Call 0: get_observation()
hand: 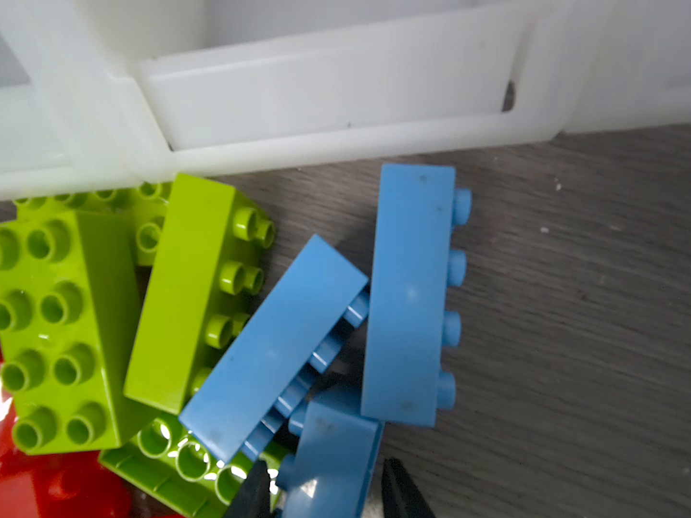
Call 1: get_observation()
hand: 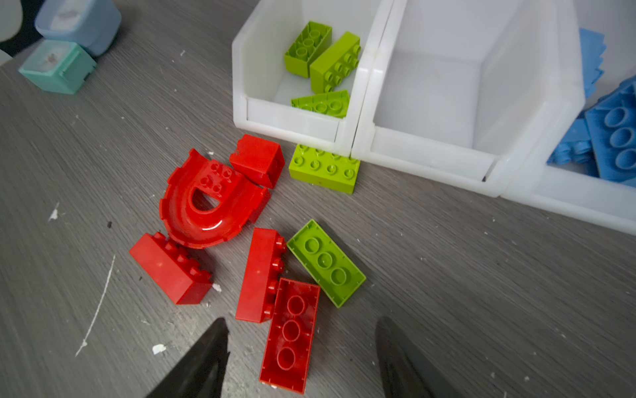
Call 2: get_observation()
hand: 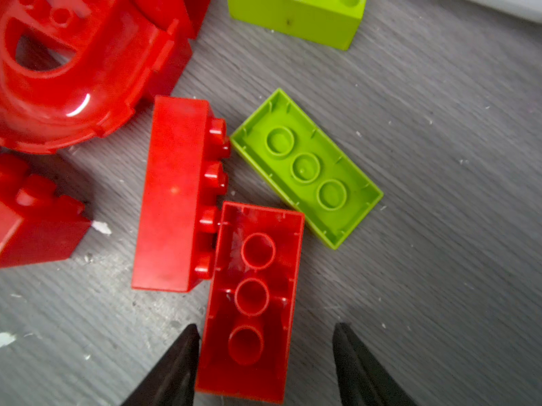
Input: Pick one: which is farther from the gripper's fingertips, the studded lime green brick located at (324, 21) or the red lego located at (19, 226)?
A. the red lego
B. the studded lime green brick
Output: B. the studded lime green brick
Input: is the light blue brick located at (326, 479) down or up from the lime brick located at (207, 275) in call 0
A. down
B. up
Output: A. down
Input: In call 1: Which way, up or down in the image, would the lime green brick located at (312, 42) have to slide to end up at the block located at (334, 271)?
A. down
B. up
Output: A. down
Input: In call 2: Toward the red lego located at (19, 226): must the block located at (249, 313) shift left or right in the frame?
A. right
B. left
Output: B. left
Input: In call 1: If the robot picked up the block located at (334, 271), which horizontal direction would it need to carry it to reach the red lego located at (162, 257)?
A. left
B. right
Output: A. left
